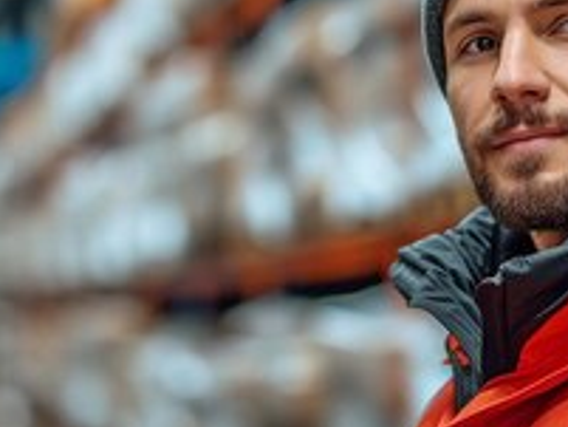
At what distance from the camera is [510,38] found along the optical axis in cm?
220

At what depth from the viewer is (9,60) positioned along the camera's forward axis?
15.7m

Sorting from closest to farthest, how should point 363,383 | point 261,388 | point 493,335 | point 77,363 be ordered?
1. point 493,335
2. point 363,383
3. point 261,388
4. point 77,363

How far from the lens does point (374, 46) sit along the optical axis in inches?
191

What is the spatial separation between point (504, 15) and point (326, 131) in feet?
10.6

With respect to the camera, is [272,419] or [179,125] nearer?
[272,419]

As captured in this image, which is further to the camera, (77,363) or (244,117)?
(77,363)

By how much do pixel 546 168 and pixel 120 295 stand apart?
23.6ft

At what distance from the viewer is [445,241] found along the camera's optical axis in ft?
7.70

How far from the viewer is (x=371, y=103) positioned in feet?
15.9

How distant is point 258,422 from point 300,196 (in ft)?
2.31

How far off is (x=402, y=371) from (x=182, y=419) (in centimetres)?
263

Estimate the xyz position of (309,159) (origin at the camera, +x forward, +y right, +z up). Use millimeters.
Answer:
(5576, 73, 153)

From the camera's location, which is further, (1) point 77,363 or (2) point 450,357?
(1) point 77,363

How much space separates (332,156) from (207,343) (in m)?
1.98

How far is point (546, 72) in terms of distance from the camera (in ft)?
7.13

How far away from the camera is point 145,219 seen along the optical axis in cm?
773

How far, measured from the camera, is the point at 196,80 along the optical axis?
22.6ft

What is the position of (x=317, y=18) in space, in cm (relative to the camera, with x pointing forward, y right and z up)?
(536, 9, 54)

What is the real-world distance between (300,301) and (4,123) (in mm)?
7031

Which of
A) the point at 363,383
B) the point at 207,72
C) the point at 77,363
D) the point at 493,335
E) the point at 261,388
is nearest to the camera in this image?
the point at 493,335

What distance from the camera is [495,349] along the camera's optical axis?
6.87ft

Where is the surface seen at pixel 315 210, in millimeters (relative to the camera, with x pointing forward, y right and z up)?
(5559, 89, 8)
